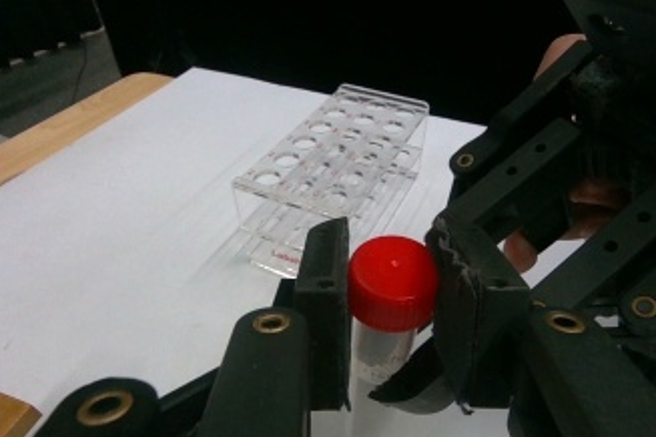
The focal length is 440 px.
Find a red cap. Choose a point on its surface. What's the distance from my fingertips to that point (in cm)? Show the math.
Where the fingertips would meet: pixel (388, 270), depth: about 11.4 cm
Red cap: pixel (394, 281), depth: about 10.0 cm
Ahead = object depth - fingertip depth = 10.0 - 11.4 = -1.4 cm
Right of the fingertips: about 0.0 cm
Down from the fingertips: about 0.2 cm
Total distance = sqrt(ahead^2 + right^2 + down^2) = sqrt((-1.4)^2 + 0.0^2 + 0.2^2) = 1.4 cm
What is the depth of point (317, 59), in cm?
105.1
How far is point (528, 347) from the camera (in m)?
0.069
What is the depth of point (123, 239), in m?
0.333
